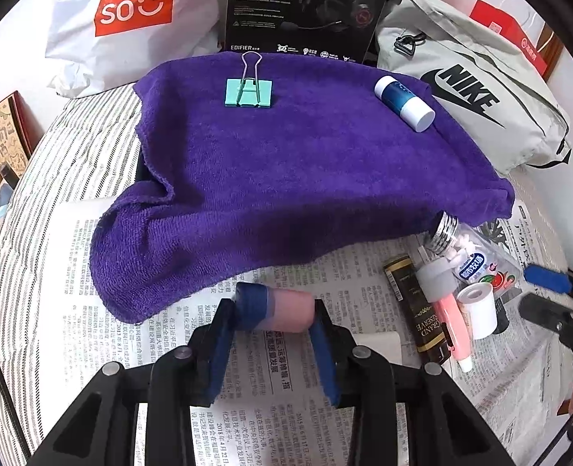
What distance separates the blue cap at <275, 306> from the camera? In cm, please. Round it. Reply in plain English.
Approximately 10 centimeters.
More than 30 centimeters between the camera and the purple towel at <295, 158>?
No.
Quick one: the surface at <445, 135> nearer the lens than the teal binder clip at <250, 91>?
No.
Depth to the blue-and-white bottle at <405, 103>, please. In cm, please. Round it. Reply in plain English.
It's about 23 centimeters away.
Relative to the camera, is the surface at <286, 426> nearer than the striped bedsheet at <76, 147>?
Yes.
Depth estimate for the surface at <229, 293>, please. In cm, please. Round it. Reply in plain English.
That's 13 centimeters.
